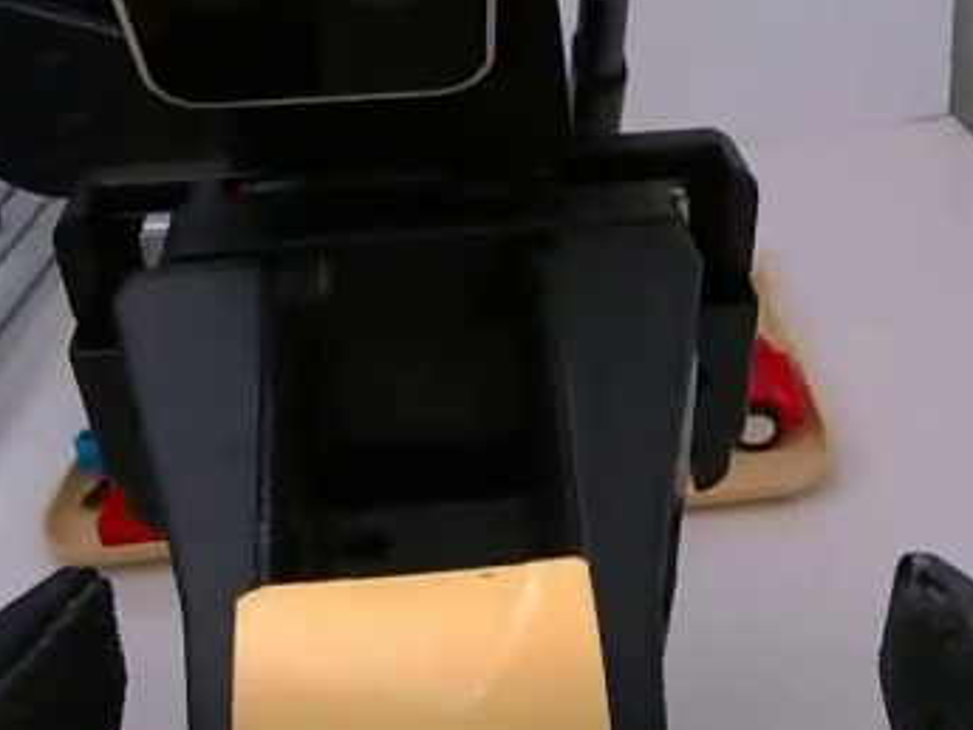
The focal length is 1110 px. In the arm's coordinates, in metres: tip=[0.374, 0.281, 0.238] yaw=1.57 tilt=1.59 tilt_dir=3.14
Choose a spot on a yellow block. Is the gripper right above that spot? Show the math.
Yellow block: at (420, 714)
Where the gripper would land: (501, 643)
Error right in the picture ≈ -0.007 m
Error up in the picture ≈ -0.005 m
Picture right, in the arm's axes = (cos(yaw), sin(yaw)) = (cos(1.57), sin(1.57)) = (0.001, 1.000)
Picture up, in the arm's axes = (-sin(yaw), cos(yaw)) = (-1.000, 0.001)
Move = error right × picture right + error up × picture up = -0.007 × (0.001, 1.000) + (-0.005) × (-1.000, 0.001) = (0.005, -0.007) m
Goal = tip + move = (0.374, 0.281) + (0.005, -0.007) = (0.379, 0.274) m
Distance to move = √(0.005² + (-0.007)²) = 0.009 m
Lined up (within 0.02 m)? 0.009 < 0.02, so yes
